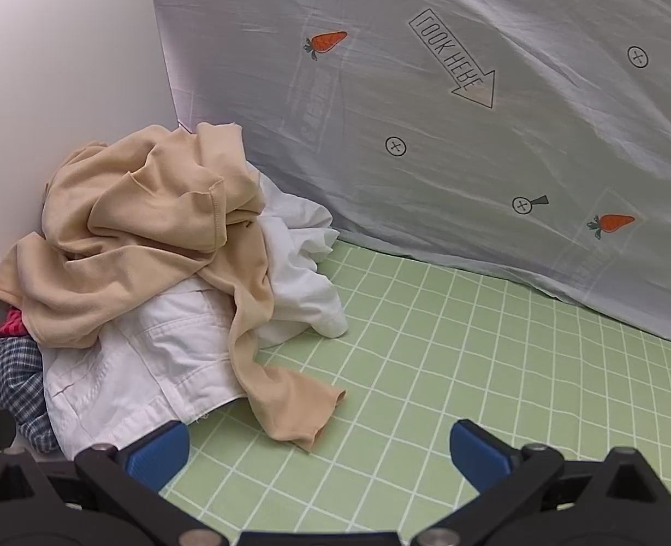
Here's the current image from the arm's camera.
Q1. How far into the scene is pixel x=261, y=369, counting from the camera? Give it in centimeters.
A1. approximately 39.0 cm

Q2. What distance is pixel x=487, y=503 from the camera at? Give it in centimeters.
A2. approximately 6.1 cm

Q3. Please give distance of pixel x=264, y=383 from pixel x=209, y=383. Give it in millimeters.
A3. approximately 54 mm

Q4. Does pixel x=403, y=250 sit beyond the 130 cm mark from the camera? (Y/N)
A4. N

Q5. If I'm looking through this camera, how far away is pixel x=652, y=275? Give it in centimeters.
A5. approximately 47.8 cm

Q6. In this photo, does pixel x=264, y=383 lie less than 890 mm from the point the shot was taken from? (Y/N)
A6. Y

